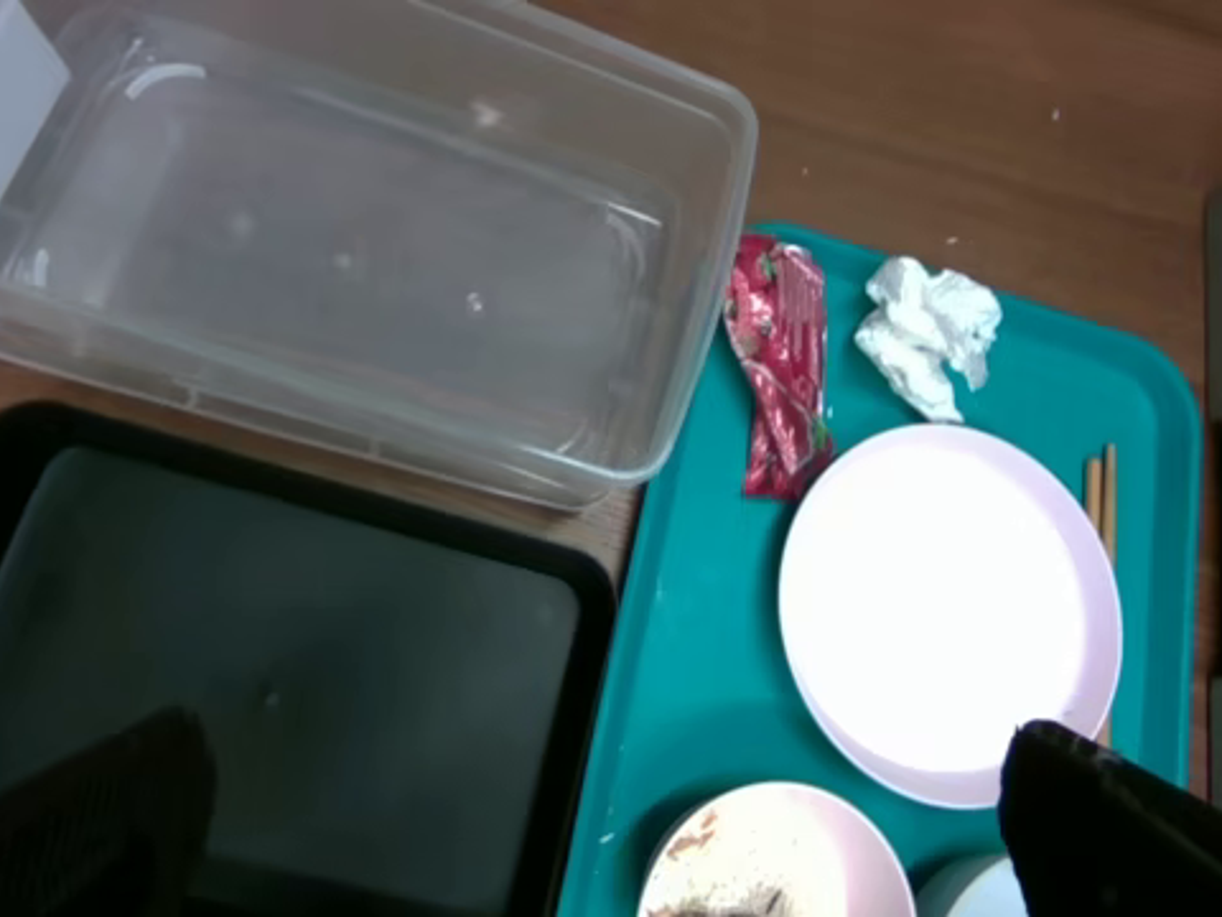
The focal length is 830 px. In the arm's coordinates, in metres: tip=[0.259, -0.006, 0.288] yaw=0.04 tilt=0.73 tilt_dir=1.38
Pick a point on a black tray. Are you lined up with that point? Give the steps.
Black tray: at (146, 574)
Going straight down, the gripper lands at: (474, 691)
Offset right in the image ≈ -0.147 m
Offset up in the image ≈ 0.049 m
Image right, in the arm's axes = (cos(yaw), sin(yaw)) = (cos(0.04), sin(0.04)) = (0.999, 0.040)
Image up, in the arm's axes = (-sin(yaw), cos(yaw)) = (-0.040, 0.999)
Move = offset right · image right + offset up · image up = -0.147 · (0.999, 0.040) + 0.049 · (-0.040, 0.999) = (-0.149, 0.043) m
Target = tip + move = (0.259, -0.006) + (-0.149, 0.043) = (0.110, 0.037) m
Distance to move = √((-0.149)² + 0.043²) = 0.155 m
Lined up (within 0.02 m)? 0.155 ≥ 0.02, so no
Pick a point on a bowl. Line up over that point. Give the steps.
Bowl: at (775, 841)
Going straight down, the gripper lands at: (474, 691)
Offset right in the image ≈ 0.137 m
Offset up in the image ≈ -0.067 m
Image right, in the arm's axes = (cos(yaw), sin(yaw)) = (cos(0.04), sin(0.04)) = (0.999, 0.040)
Image up, in the arm's axes = (-sin(yaw), cos(yaw)) = (-0.040, 0.999)
Move = offset right · image right + offset up · image up = 0.137 · (0.999, 0.040) + (-0.067) · (-0.040, 0.999) = (0.140, -0.061) m
Target = tip + move = (0.259, -0.006) + (0.140, -0.061) = (0.399, -0.067) m
Distance to move = √(0.140² + (-0.061)²) = 0.153 m
Lined up before the move (within 0.02 m)? 0.153 ≥ 0.02, so no
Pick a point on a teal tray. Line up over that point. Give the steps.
Teal tray: at (706, 727)
Going straight down, the gripper lands at: (474, 691)
Offset right in the image ≈ 0.109 m
Offset up in the image ≈ -0.016 m
Image right, in the arm's axes = (cos(yaw), sin(yaw)) = (cos(0.04), sin(0.04)) = (0.999, 0.040)
Image up, in the arm's axes = (-sin(yaw), cos(yaw)) = (-0.040, 0.999)
Move = offset right · image right + offset up · image up = 0.109 · (0.999, 0.040) + (-0.016) · (-0.040, 0.999) = (0.110, -0.012) m
Target = tip + move = (0.259, -0.006) + (0.110, -0.012) = (0.369, -0.018) m
Distance to move = √(0.110² + (-0.012)²) = 0.111 m
Lined up before the move (within 0.02 m)? 0.111 ≥ 0.02, so no
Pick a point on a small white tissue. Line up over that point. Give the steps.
Small white tissue: at (933, 322)
Going straight down, the gripper lands at: (474, 691)
Offset right in the image ≈ 0.224 m
Offset up in the image ≈ 0.184 m
Image right, in the arm's axes = (cos(yaw), sin(yaw)) = (cos(0.04), sin(0.04)) = (0.999, 0.040)
Image up, in the arm's axes = (-sin(yaw), cos(yaw)) = (-0.040, 0.999)
Move = offset right · image right + offset up · image up = 0.224 · (0.999, 0.040) + 0.184 · (-0.040, 0.999) = (0.216, 0.193) m
Target = tip + move = (0.259, -0.006) + (0.216, 0.193) = (0.475, 0.187) m
Distance to move = √(0.216² + 0.193²) = 0.290 m
Lined up before the move (within 0.02 m)? 0.290 ≥ 0.02, so no
